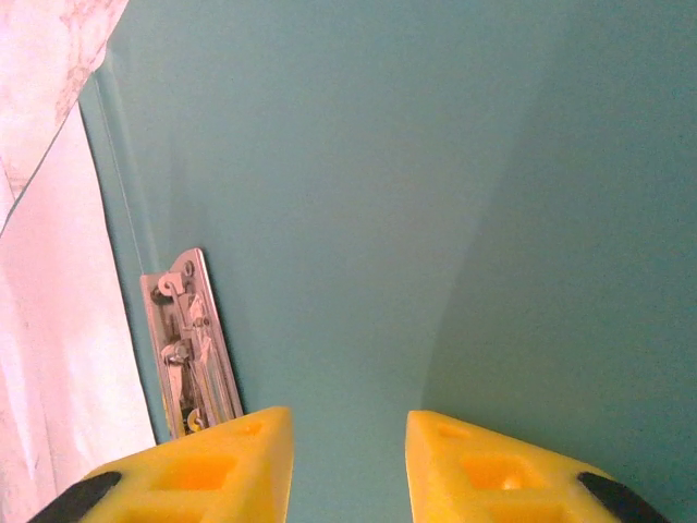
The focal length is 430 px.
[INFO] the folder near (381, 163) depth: 94 mm
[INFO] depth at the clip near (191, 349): 152 mm
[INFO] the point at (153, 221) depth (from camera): 171 mm
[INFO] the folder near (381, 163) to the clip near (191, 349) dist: 100 mm
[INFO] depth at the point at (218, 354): 142 mm
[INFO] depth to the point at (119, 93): 184 mm
